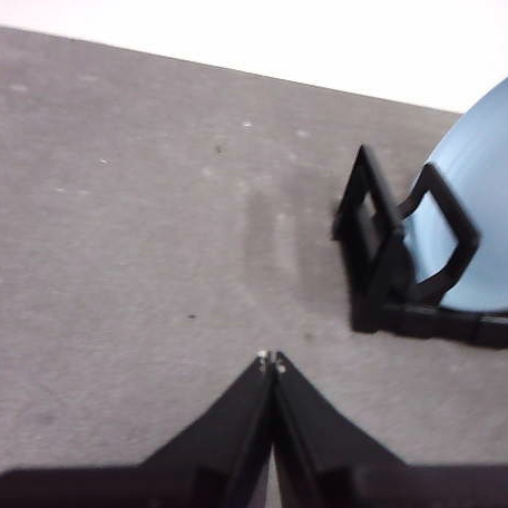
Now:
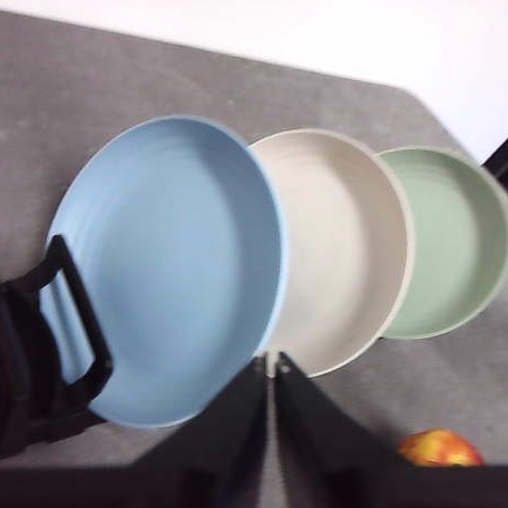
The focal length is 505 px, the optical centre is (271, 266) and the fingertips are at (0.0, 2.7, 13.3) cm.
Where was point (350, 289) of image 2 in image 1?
out of view
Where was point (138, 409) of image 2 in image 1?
[493, 310]
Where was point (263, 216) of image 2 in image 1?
out of view
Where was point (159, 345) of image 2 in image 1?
out of view
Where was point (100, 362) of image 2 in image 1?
[465, 243]
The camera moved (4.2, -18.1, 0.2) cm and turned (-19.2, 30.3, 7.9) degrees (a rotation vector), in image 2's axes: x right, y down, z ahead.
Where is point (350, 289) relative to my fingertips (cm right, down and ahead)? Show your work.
In image 1: out of view, so can't triangulate
Depth by eye: about 38.8 cm
Right of the camera = (x - centre x) * depth / focal length = (350 - 271) * 38.8 / 505 = 6.1 cm
Down from the camera = (y - centre y) * depth / focal length = (289 - 266) * 38.8 / 505 = 1.8 cm
From the fingertips = (right, down, depth) - fingertips = (6.1, 1.8, 38.8) - (0.0, 2.7, 13.3) = (6.1, -0.9, 25.5) cm
Between the fingers? no
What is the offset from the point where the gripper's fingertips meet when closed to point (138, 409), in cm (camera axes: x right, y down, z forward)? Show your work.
In image 1: (493, 310)
Lens distortion: small
Corrected for the turn = (493, 310) rotated by (19.2, -30.3, -7.9) degrees = (206, 126)
Parallax in y = 126 - 409 = -283 px
Pixels from centre = 126 - 266 = -140 px
Depth = (focal length * move down - pixels from centre * move ahead) / parallax = (505 * (-18.1) - (-140) * 0.2) / (-283) = (-9140.5 - (-28)) / (-283) = -9112.5 / (-283) = 32.2 cm
Right of the camera = (x - centre x) * depth / focal length = (138 - 271) * 32.2 / 505 = -8.5 cm
Down from the camera = (y - centre y) * depth / focal length = (409 - 266) * 32.2 / 505 = 9.1 cm
From the fingertips = (right, down, depth) - fingertips = (-8.5, 9.1, 32.2) - (0.0, 2.7, 13.3) = (-8.5, 6.4, 18.9) cm
Between the fingers? no
